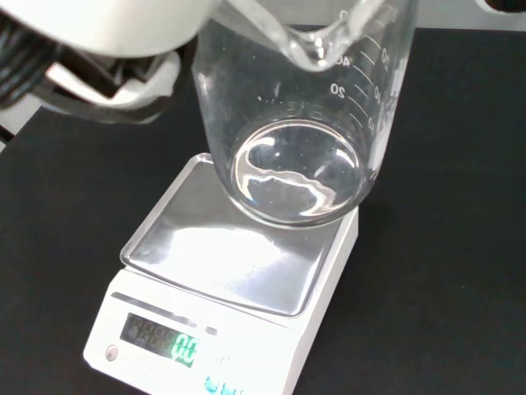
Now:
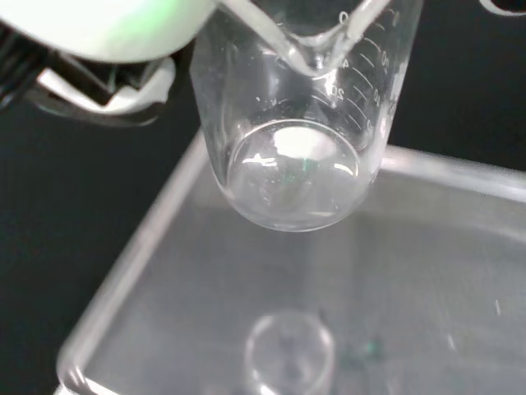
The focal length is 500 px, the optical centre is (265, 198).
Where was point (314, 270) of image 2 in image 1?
[231, 220]
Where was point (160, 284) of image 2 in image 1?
[164, 225]
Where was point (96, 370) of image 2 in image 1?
[134, 255]
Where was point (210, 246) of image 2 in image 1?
[187, 210]
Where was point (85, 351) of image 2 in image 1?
[130, 247]
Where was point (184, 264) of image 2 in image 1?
[175, 217]
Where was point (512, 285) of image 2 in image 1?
[315, 227]
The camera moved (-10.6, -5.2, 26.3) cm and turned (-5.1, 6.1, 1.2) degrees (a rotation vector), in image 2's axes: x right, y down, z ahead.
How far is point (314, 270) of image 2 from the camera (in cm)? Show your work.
In image 1: (231, 220)
Lens distortion: small
Without the rotation = (231, 220) rotated by (5.1, -6.1, -1.2) degrees = (177, 177)
Disparity in x = 177 - 314 = -137 px
Pixels from centre = 177 - 265 = -88 px
Depth = (focal length * move right - pixels from centre * move ahead) / disparity = (500 * (-10.6) - (-88) * 26.3) / (-137) = (-5300 - (-2314.4)) / (-137) = -2985.6 / (-137) = 21.8 cm
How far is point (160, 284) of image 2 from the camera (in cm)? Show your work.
In image 1: (164, 225)
Lens distortion: small
Without the rotation = (164, 225) rotated by (5.1, -6.1, -1.2) degrees = (107, 183)
Disparity in y = 183 - 284 = -101 px
Pixels from centre = 183 - 198 = -15 px
Depth = (focal length * move down - pixels from centre * move ahead) / disparity = (500 * (-5.2) - (-15) * 26.3) / (-101) = (-2600 - (-394.5)) / (-101) = -2205.5 / (-101) = 21.8 cm
